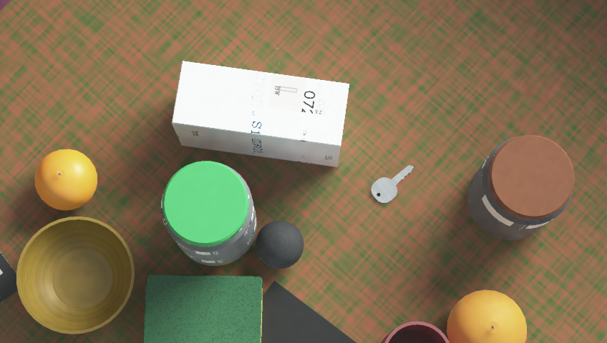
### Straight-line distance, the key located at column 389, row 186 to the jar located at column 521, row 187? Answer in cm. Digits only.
16.7

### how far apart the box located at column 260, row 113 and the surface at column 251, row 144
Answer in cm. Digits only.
5.2

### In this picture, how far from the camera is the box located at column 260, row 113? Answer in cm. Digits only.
109.1

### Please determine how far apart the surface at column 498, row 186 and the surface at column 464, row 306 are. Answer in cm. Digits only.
12.6

